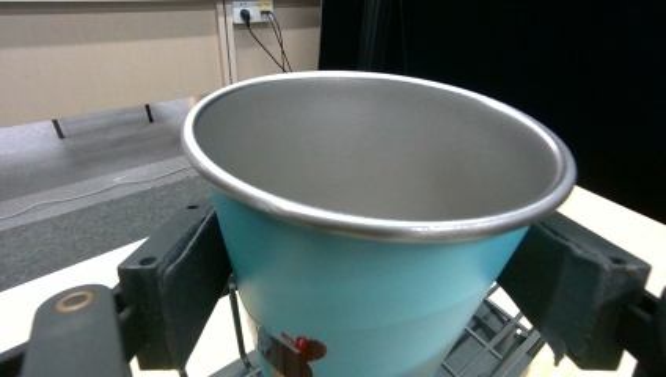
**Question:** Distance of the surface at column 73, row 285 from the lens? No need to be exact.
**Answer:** About 26 centimeters from the camera.

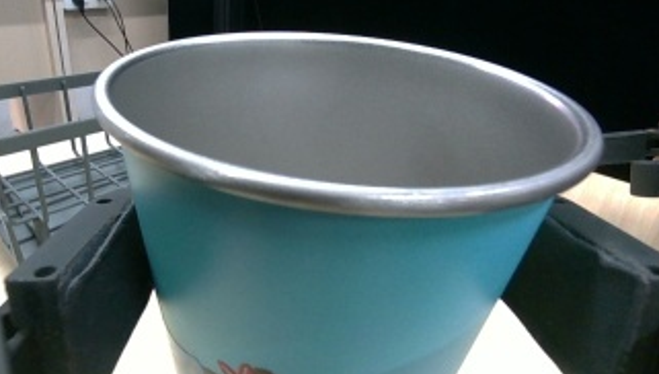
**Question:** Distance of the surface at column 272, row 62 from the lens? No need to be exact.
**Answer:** About 12 centimeters from the camera.

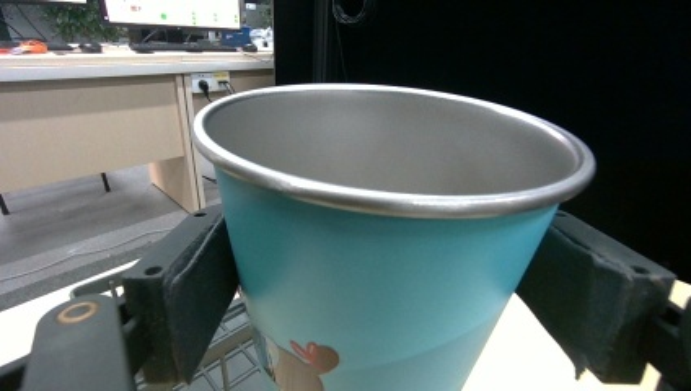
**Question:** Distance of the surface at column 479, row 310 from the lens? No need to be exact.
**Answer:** About 7 centimeters from the camera.

